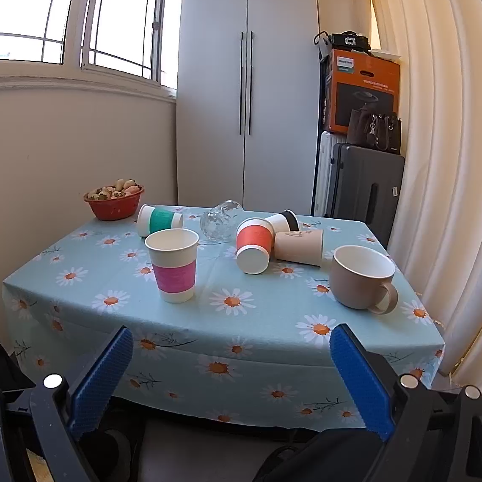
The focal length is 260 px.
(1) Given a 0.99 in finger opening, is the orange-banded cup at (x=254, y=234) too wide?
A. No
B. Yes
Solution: B.
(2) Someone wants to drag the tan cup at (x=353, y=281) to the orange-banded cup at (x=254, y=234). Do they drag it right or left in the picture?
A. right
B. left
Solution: B.
